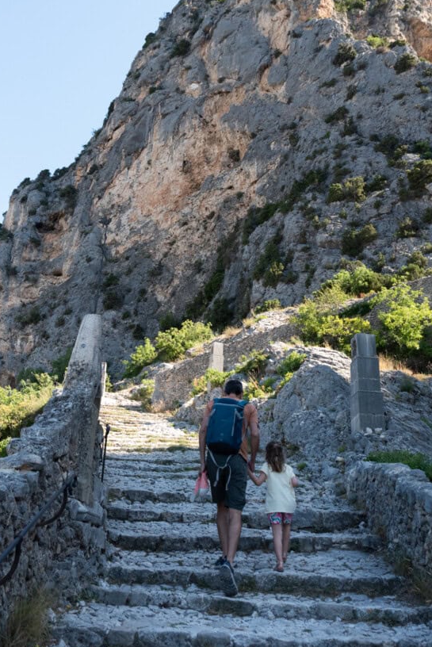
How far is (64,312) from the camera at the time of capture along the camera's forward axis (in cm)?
4112

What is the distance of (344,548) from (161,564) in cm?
194

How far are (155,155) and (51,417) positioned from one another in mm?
37920

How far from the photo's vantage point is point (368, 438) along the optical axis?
27.7 ft

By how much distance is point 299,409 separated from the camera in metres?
10.2

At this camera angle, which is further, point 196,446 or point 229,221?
point 229,221

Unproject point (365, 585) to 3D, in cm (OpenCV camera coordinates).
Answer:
(127, 222, 511)

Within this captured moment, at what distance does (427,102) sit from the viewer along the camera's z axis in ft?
100

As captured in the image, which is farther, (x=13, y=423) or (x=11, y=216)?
(x=11, y=216)

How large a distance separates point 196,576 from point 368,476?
8.40ft

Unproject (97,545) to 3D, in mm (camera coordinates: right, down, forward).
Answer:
(-1039, 1933, 5273)

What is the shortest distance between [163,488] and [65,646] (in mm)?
3698

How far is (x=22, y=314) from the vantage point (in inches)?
1694

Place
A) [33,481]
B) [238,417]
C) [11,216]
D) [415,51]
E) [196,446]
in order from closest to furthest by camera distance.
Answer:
[33,481] < [238,417] < [196,446] < [415,51] < [11,216]

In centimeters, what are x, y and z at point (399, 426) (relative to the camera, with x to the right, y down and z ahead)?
(273, 152, 885)

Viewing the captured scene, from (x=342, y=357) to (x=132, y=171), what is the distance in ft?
114

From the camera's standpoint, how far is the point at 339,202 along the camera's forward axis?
29223 mm

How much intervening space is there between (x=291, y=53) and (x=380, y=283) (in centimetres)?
2266

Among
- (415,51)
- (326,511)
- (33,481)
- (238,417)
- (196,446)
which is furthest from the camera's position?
(415,51)

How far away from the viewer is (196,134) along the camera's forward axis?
39221mm

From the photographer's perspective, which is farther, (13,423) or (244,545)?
(13,423)

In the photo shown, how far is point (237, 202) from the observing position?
36524 millimetres

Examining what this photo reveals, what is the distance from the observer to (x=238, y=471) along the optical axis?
5.14 metres
